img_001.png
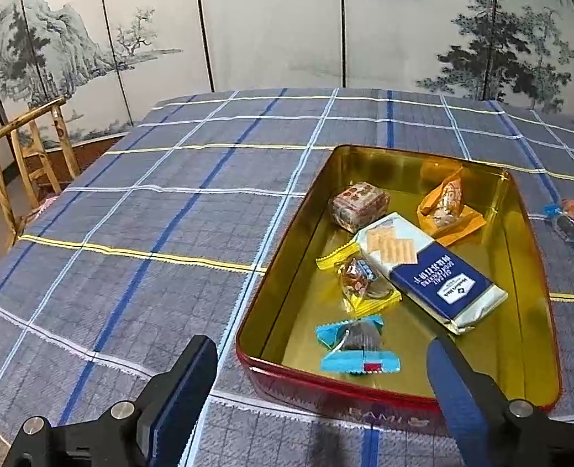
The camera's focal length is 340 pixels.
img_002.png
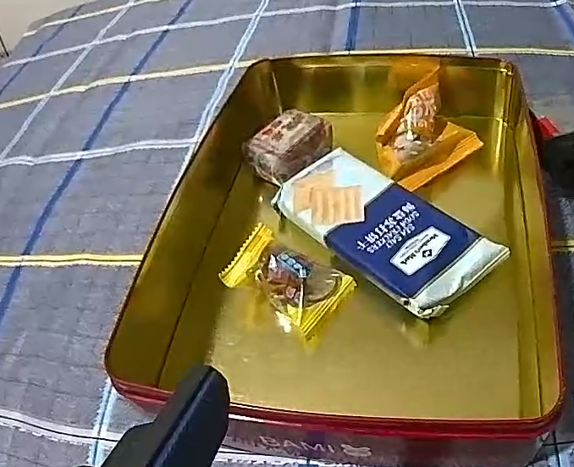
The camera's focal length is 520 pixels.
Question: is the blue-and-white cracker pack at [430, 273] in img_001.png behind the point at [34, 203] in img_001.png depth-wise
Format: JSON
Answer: {"answer": false}

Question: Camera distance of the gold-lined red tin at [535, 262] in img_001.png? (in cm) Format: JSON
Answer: {"answer_cm": 18.6}

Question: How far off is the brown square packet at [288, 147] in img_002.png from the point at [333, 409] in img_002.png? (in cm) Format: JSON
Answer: {"answer_cm": 15.6}

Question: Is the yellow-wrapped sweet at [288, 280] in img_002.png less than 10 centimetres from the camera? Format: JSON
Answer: {"answer": false}

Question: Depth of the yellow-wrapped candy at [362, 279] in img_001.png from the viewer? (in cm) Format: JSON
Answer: {"answer_cm": 22.7}

